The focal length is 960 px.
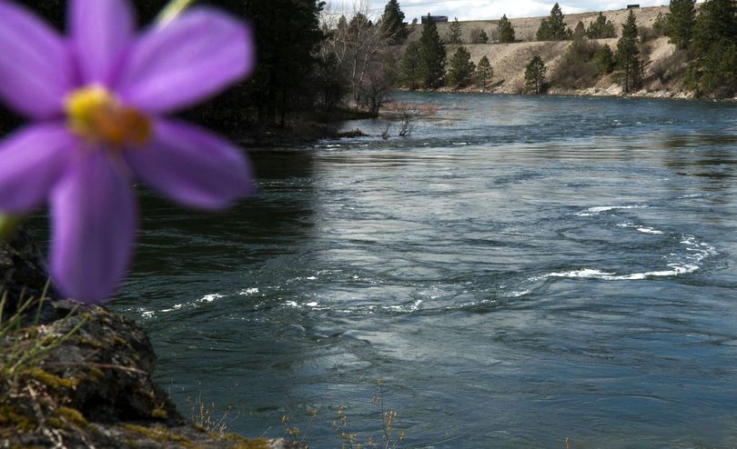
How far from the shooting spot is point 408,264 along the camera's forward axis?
504 inches

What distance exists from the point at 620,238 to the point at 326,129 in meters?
24.3

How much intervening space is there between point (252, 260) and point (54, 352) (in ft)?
33.7

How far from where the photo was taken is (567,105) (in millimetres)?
69438

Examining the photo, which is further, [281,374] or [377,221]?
[377,221]

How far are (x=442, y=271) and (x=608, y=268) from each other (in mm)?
2273

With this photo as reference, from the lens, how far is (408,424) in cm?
721

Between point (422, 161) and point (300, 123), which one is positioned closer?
point (422, 161)

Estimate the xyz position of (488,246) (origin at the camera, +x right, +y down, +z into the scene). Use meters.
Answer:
(1.74, 0.32, 13.98)

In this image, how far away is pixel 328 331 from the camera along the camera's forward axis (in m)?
9.85

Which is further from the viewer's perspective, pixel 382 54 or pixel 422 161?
pixel 382 54

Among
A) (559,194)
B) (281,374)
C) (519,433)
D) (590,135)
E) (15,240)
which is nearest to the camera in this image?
(15,240)

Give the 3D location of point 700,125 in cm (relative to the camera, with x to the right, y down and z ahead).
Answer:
(1483, -441, 4306)

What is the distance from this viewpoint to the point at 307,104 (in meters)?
44.8

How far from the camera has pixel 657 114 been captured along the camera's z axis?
54.9 metres

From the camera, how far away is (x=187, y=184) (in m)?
0.32

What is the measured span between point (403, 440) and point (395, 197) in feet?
40.1

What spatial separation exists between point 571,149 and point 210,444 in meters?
29.0

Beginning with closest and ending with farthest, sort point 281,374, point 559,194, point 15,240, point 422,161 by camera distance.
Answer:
point 15,240 → point 281,374 → point 559,194 → point 422,161

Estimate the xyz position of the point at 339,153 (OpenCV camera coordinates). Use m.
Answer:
(-0.88, -2.19, 29.52)

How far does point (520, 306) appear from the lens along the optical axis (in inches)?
426

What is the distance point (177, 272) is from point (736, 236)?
8548mm

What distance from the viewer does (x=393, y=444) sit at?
265 inches
